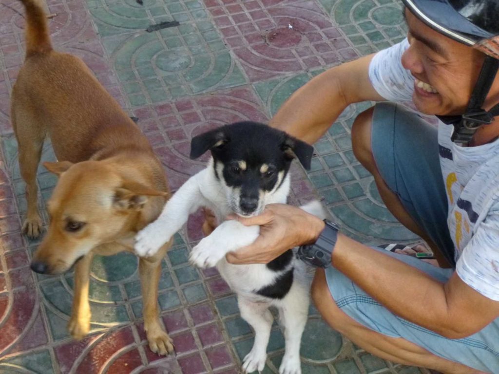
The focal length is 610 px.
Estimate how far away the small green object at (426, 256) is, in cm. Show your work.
Endpoints: (415, 255), (433, 255)
Actual size: about 9.8 cm
Apparent size = 433 - 415 = 18 px
Distance from the camera = focal length * actual size / apparent size = 610 * 9.8 / 18 = 332.1 cm
